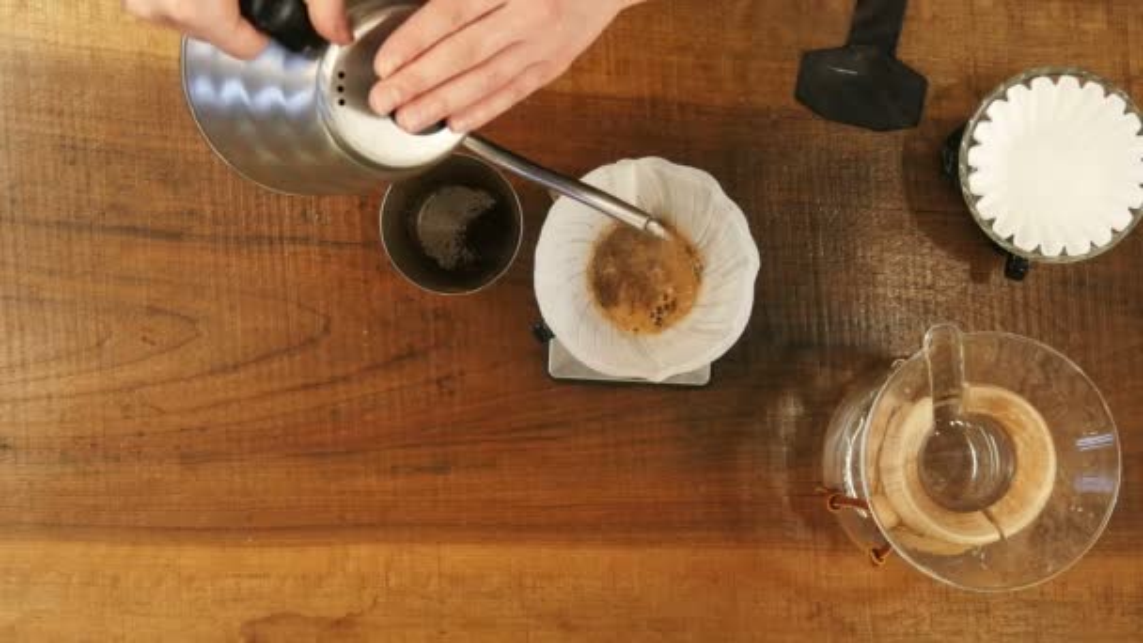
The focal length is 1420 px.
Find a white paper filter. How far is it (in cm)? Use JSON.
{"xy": [687, 217], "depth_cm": 80.4}
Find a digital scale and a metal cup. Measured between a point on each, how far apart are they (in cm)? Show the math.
Digital scale: at (585, 373), depth ≈ 83.1 cm
Metal cup: at (452, 226), depth ≈ 82.7 cm
Offset in the image plane ≈ 11.6 cm
Depth offset = 83.1 − 82.7 = 0.4 cm
Total distance = √(offset in the image plane² + depth offset²) = √(11.6² + 0.4²) = 11.6 cm
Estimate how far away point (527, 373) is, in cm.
84.0
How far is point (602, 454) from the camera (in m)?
0.84
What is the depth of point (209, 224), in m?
0.83
